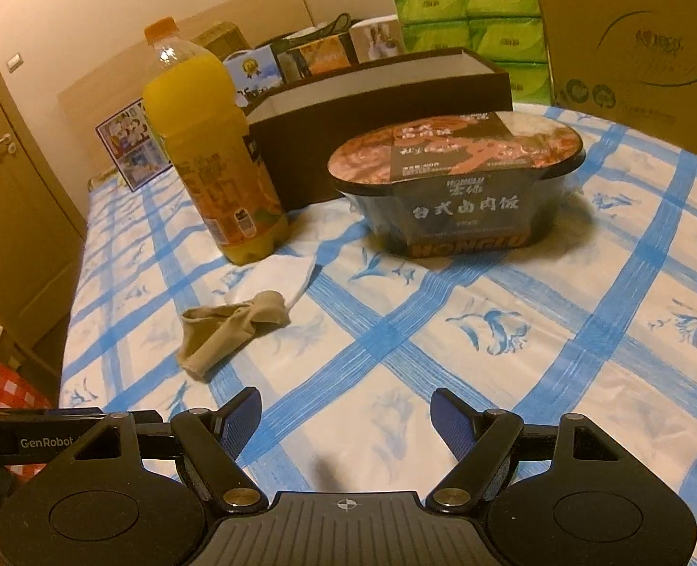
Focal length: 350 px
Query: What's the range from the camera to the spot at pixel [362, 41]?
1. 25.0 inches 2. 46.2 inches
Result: 1
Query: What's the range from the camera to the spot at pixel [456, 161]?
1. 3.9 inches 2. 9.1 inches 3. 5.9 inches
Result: 2
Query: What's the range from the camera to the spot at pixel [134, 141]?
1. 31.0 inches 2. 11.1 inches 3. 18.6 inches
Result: 1
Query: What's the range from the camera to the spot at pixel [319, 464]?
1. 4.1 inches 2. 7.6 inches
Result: 2
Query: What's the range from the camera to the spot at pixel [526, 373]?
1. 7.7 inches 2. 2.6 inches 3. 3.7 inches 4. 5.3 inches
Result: 1
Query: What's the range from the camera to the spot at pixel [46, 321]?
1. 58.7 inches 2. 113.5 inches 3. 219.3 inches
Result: 1
